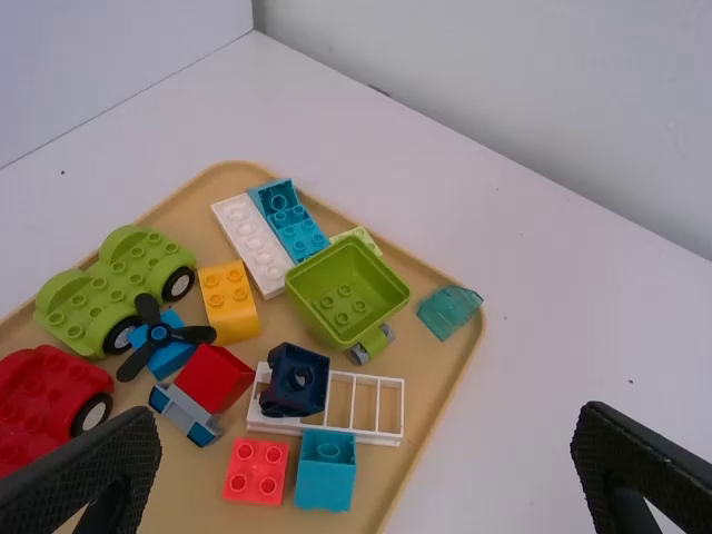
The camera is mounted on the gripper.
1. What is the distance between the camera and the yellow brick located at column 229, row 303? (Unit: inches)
11.6 inches
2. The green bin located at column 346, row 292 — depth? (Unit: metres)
0.313 metres
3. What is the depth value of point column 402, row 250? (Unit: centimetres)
35.6 centimetres
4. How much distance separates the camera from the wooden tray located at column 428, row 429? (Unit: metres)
0.288 metres
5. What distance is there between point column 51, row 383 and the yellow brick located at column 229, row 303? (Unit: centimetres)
10.9 centimetres
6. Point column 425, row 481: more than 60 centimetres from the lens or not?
no
